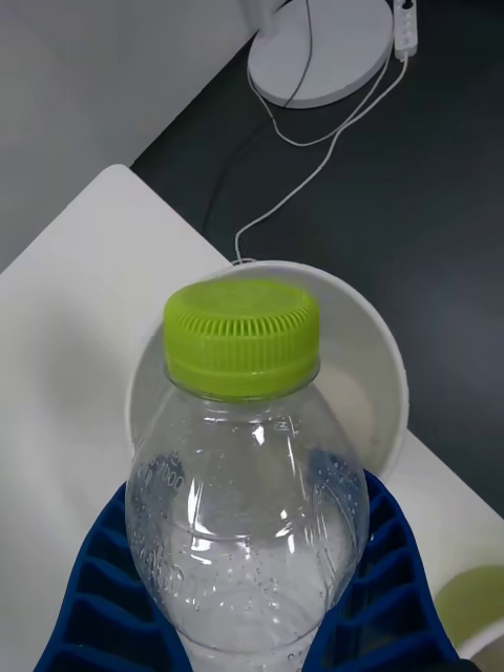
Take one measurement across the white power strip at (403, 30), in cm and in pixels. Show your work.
True size ≈ 8.1 cm
Opposite edges: (394, 31), (417, 30)
Size in the image = √((417 - 394)² + (31 - 30)²) = 23 px
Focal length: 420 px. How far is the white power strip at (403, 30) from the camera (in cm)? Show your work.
Depth = focal length × true size / size in the image = 420 × 8.1 / 23 = 147.9 cm
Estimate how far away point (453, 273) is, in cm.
123.2
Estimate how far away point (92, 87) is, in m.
1.465
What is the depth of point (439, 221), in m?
1.295
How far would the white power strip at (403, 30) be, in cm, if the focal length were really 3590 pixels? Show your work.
Depth = focal length × true size / size in the image = 3590 × 8.1 / 23 = 1264.3 cm
